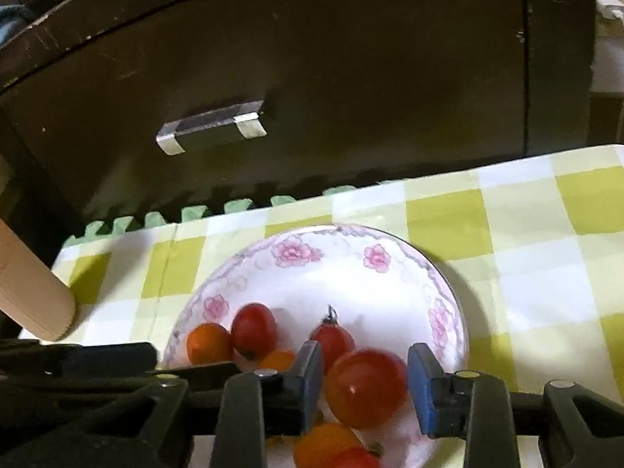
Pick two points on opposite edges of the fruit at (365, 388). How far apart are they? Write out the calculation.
True size ≈ 4.0 cm
Endpoints: (365, 348), (365, 429)
Size in pixels = 429 − 348 = 81 px
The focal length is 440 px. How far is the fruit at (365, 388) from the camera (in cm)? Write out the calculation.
Distance = focal length × true size / size in pixels = 440 × 4.0 / 81 = 21.7 cm
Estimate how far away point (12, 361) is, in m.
0.144
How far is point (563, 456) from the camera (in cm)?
6.6
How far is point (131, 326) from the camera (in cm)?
31.3
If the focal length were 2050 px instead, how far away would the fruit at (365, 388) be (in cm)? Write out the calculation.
Distance = focal length × true size / size in pixels = 2050 × 4.0 / 81 = 101.2 cm
